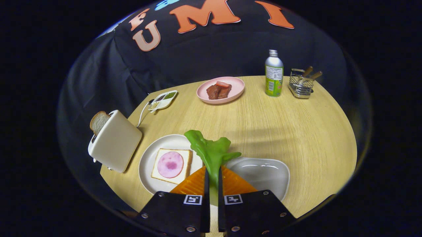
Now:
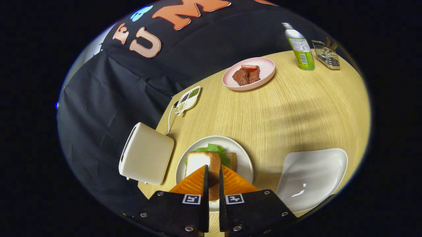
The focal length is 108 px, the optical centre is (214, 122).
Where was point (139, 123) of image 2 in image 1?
[117, 111]
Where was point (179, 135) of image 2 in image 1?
[148, 130]
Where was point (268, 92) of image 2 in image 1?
[230, 109]
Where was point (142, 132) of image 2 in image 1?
[117, 120]
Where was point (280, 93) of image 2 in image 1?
[239, 112]
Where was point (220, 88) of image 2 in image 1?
[193, 97]
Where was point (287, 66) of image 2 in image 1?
[255, 89]
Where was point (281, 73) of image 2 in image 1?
[247, 95]
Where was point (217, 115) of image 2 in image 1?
[184, 120]
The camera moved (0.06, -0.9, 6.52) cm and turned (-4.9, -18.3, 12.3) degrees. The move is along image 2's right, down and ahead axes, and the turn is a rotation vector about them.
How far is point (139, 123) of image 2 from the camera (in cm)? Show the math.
Match in image 1: (117, 111)
Lens distortion: too large to triangulate
Estimated depth ≈ 28.2 cm
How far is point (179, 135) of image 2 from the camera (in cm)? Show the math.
Match in image 1: (148, 130)
Lens distortion: too large to triangulate
Estimated depth ≈ 40.9 cm
